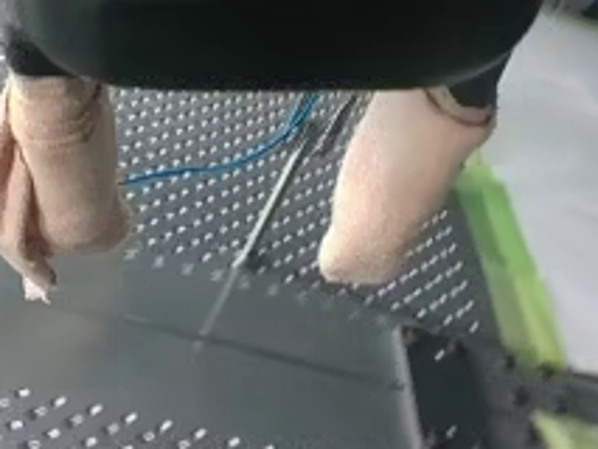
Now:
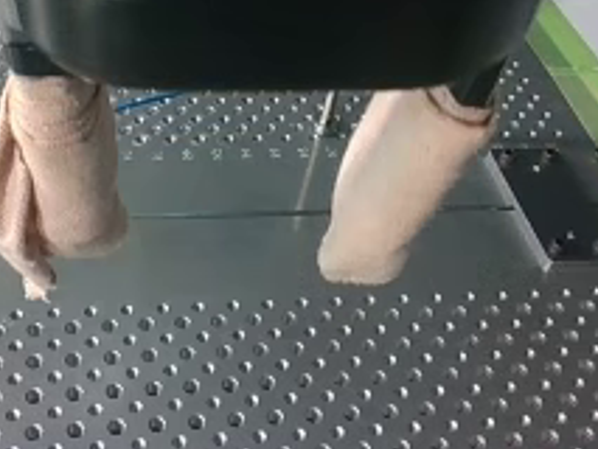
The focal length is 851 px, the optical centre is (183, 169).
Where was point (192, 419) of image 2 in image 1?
out of view
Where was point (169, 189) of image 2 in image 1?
[73, 275]
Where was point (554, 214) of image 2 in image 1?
[443, 406]
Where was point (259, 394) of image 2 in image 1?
out of view
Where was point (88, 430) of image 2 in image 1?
out of view
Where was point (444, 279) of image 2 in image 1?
[313, 442]
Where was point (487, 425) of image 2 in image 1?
out of view
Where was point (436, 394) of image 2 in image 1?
out of view
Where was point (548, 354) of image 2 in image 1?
out of view
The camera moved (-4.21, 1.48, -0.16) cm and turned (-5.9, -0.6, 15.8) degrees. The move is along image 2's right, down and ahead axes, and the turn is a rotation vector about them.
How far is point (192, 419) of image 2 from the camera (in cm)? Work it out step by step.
Same point in image 1: out of view, so can't triangulate
Depth ≈ 43.0 cm
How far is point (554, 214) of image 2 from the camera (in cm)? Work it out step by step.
Same point in image 1: (443, 406)
Lens distortion: small
Without the rotation = (443, 406) rotated by (5.9, 0.6, -15.8) degrees = (490, 237)
Shift in x = 490 − 554 = -64 px
Pixels from centre = 490 − 183 = 307 px
Depth = (focal length × move right − pixels from centre × move ahead) / shift = (851 × (-4.21) − 307 × (-0.16)) / (-64) = (-3582.71 − (-49.12)) / (-64) = -3533.59 / (-64) = 55.2 cm
